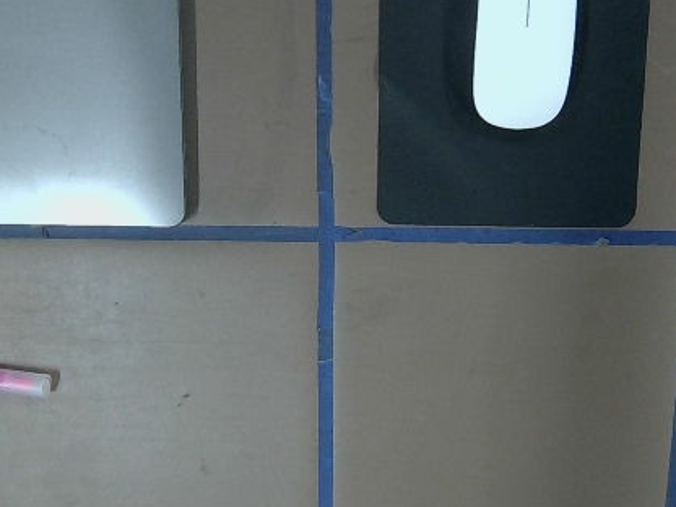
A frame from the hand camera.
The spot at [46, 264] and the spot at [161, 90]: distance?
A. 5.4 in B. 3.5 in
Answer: A
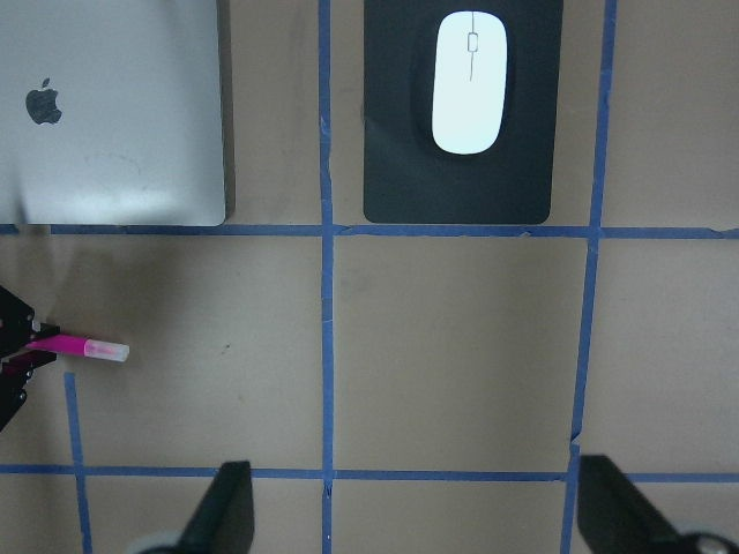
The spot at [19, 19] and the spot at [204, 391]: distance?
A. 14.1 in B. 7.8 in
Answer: A
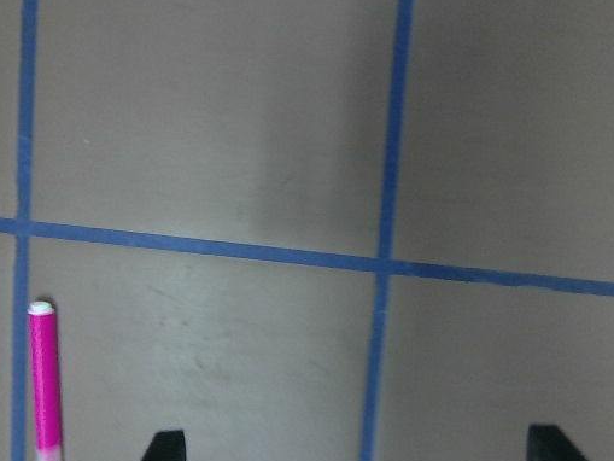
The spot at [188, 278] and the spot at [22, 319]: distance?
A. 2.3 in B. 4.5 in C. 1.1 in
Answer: B
